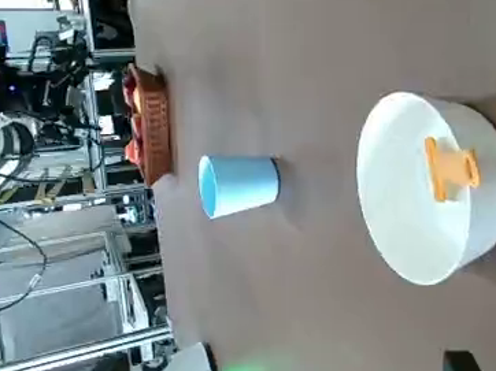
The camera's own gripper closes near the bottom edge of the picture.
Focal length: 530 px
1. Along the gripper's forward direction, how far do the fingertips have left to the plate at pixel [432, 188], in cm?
19.9 centimeters
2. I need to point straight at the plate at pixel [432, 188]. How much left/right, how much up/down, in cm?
Right by 8.1 centimeters, then up by 1.9 centimeters
